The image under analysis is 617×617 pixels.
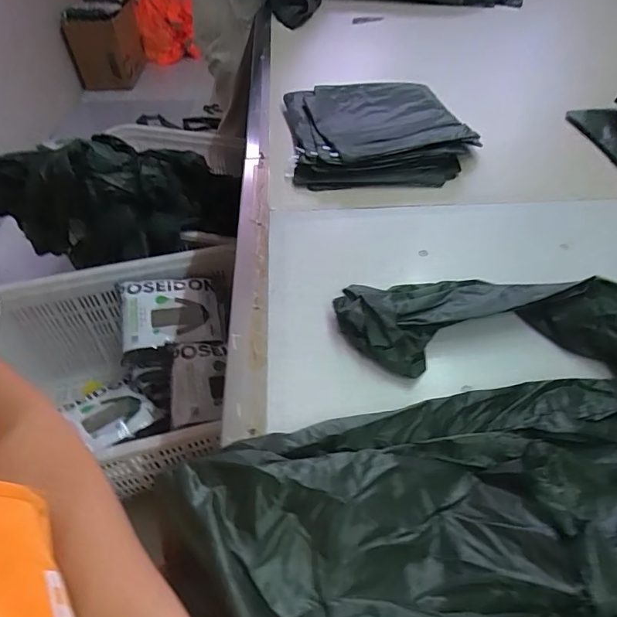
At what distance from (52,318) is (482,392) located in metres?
1.205

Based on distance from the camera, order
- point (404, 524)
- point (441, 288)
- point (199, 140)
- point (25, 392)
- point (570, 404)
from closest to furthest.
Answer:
1. point (25, 392)
2. point (404, 524)
3. point (570, 404)
4. point (441, 288)
5. point (199, 140)

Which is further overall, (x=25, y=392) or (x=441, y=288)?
(x=441, y=288)

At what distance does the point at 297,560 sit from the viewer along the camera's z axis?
375 millimetres

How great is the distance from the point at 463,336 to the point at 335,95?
0.668 m

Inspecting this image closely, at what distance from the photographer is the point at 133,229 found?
1.327 metres

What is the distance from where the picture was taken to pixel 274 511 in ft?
1.307

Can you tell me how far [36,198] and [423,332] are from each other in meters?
1.255

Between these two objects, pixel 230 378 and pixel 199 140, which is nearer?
pixel 230 378

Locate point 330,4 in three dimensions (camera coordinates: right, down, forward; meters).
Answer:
(0.072, -0.990, 1.491)

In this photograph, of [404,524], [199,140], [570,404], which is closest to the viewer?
[404,524]

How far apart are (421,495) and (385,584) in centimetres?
8.5

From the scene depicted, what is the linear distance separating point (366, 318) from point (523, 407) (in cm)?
20.4

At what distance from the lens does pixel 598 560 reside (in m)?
0.377

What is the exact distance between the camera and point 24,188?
1.312 meters

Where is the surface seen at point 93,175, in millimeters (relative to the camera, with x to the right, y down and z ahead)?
(-592, -366, 1255)

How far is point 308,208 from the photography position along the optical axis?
78.1 cm

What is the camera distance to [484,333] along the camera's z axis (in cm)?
59.9

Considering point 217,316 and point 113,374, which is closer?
point 217,316

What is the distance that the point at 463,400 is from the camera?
505 millimetres

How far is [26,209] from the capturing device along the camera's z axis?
1345 mm

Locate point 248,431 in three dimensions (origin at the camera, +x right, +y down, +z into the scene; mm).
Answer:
(-66, 136, 503)

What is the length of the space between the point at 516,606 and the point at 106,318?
125.0 cm
